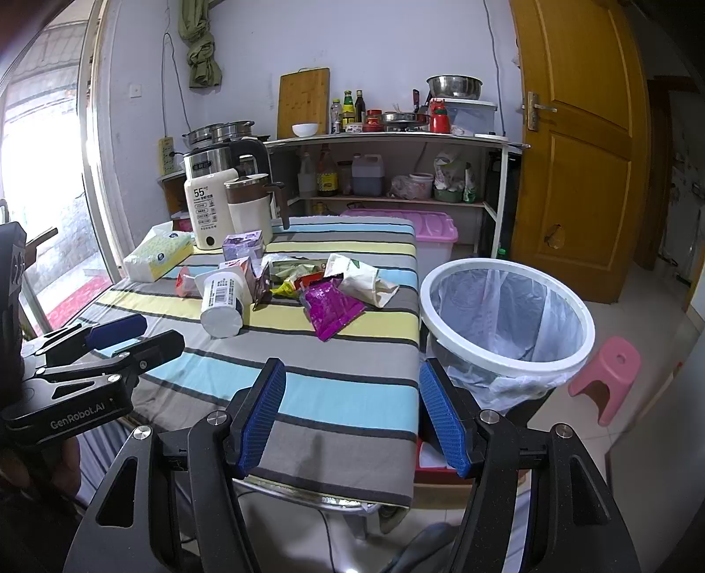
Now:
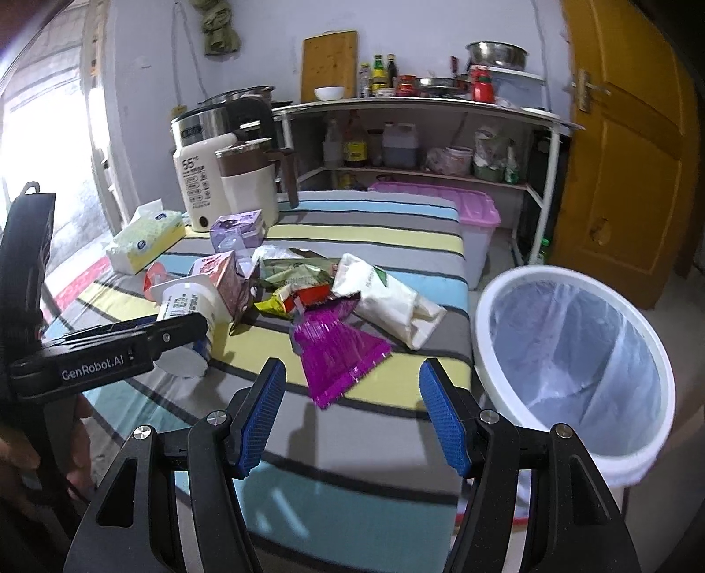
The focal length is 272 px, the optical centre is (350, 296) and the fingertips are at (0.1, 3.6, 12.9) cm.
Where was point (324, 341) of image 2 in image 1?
[324, 299]
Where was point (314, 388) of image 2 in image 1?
[318, 330]
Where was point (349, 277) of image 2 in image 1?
[335, 266]
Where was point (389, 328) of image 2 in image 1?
[362, 295]
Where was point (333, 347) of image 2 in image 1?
[329, 304]
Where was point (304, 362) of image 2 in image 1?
[311, 313]
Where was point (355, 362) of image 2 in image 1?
[342, 314]
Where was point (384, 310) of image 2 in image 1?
[358, 283]
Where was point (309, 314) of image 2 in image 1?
[313, 285]
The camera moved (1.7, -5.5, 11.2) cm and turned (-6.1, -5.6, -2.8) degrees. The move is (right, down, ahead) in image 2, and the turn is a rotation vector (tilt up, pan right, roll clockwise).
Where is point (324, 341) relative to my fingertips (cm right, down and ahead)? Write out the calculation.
Same point in image 1: (324, 299)
Lens distortion: small
With the camera's turn undone = (324, 299) rotated by (6.1, 5.6, 2.8) degrees = (351, 269)
Disparity in y = 269 - 341 = -72 px
Pixels from centre = 269 - 296 = -27 px
Depth = (focal length * move down - pixels from centre * move ahead) / disparity = (272 * (-5.5) - (-27) * 11.2) / (-72) = (-1496 - (-302.4)) / (-72) = -1193.6 / (-72) = 16.6 cm
Right of the camera = (x - centre x) * depth / focal length = (324 - 350) * 16.6 / 272 = -1.6 cm
Down from the camera = (y - centre y) * depth / focal length = (341 - 296) * 16.6 / 272 = 2.7 cm
Offset = (right, down, depth) - fingertips = (-1.6, 2.7, 16.6) - (0.1, 3.6, 12.9) = (-1.7, -0.9, 3.7) cm
Is that point where the fingertips would close? no
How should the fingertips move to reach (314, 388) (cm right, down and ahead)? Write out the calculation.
Same point in image 1: (318, 330)
Lens distortion: small
With the camera's turn undone = (318, 330) rotated by (6.1, 5.6, 2.8) degrees = (344, 300)
Disparity in y = 300 - 388 = -88 px
Pixels from centre = 300 - 296 = 4 px
Depth = (focal length * move down - pixels from centre * move ahead) / disparity = (272 * (-5.5) - 4 * 11.2) / (-88) = (-1496 - 44.8) / (-88) = -1540.8 / (-88) = 17.5 cm
Right of the camera ≈ -2.4 cm
Down from the camera ≈ 6.3 cm
Offset = (right, down, depth) - fingertips = (-2.4, 6.3, 17.5) - (0.1, 3.6, 12.9) = (-2.5, 2.7, 4.6) cm
Is that point where the fingertips would close? no
